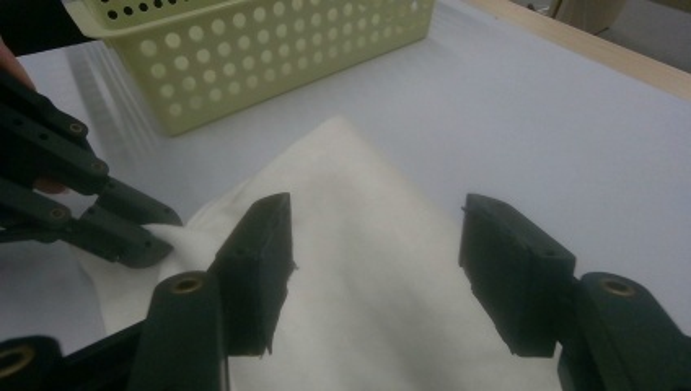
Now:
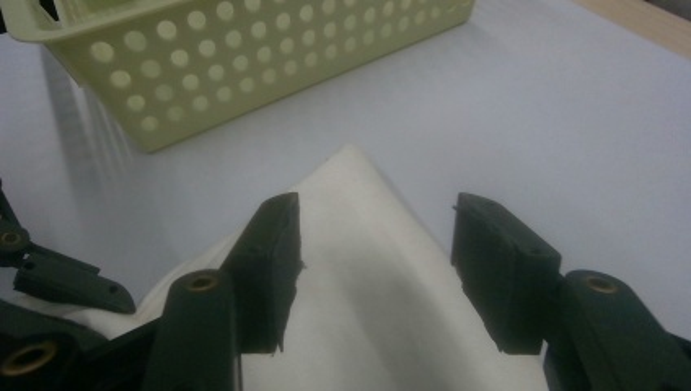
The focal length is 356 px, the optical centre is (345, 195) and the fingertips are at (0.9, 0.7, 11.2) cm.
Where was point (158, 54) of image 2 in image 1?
[188, 52]
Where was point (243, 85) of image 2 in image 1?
[249, 81]
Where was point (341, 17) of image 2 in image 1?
[325, 29]
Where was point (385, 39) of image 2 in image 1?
[360, 49]
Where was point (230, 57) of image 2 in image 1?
[241, 57]
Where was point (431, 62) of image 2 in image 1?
[399, 68]
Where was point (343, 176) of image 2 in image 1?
[334, 151]
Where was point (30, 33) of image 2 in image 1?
[97, 31]
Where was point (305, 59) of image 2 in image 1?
[298, 62]
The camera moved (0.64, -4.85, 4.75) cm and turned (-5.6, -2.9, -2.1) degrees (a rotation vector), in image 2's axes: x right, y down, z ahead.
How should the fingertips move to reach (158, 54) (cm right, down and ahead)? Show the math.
Same point in image 1: (188, 52)
Lens distortion: small
Without the rotation = (188, 52) rotated by (5.6, 2.9, 2.1) degrees = (209, 8)
Parallax in x = 209 - 158 = 51 px
Pixels from centre = 209 - 345 = -136 px
Depth = (focal length · move right - pixels from centre · move ahead) / parallax = (356 · 0.64 - (-136) · 4.75) / 51 = (227.84 - (-646)) / 51 = 873.84 / 51 = 17.1 cm
Right of the camera = (x - centre x) · depth / focal length = (158 - 345) · 17.1 / 356 = -9.0 cm
Down from the camera = (y - centre y) · depth / focal length = (54 - 195) · 17.1 / 356 = -6.8 cm
From the fingertips = (right, down, depth) - fingertips = (-9.0, -6.8, 17.1) - (0.9, 0.7, 11.2) = (-9.9, -7.5, 5.9) cm
Between the fingers? no
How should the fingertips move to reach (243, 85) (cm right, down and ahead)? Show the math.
Same point in image 1: (249, 81)
Lens distortion: small
Without the rotation = (249, 81) rotated by (5.6, 2.9, 2.1) degrees = (270, 40)
Parallax in y = 40 - 85 = -45 px
Pixels from centre = 40 - 195 = -155 px
Depth = (focal length · move down - pixels from centre · move ahead) / parallax = (356 · (-4.85) - (-155) · 4.75) / (-45) = (-1726.6 - (-736.25)) / (-45) = -990.35 / (-45) = 22.0 cm
Right of the camera = (x - centre x) · depth / focal length = (243 - 345) · 22.0 / 356 = -6.3 cm
Down from the camera = (y - centre y) · depth / focal length = (85 - 195) · 22.0 / 356 = -6.8 cm
From the fingertips = (right, down, depth) - fingertips = (-6.3, -6.8, 22.0) - (0.9, 0.7, 11.2) = (-7.2, -7.5, 10.8) cm
Between the fingers? no
